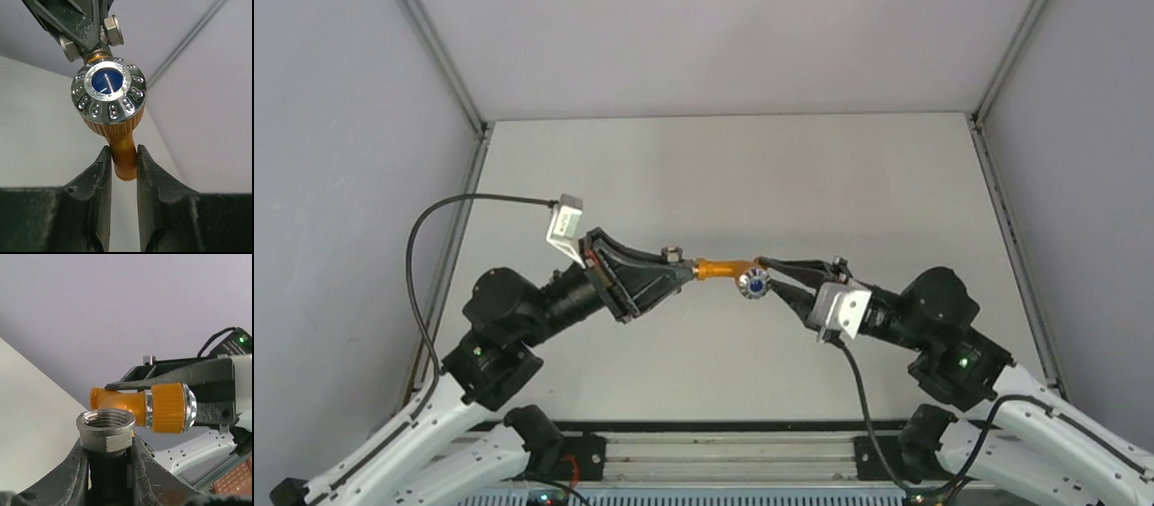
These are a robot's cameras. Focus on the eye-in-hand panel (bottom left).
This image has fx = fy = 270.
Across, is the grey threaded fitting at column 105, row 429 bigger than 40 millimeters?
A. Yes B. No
B.
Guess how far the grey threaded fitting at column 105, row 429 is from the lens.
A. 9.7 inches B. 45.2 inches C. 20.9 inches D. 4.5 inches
D.
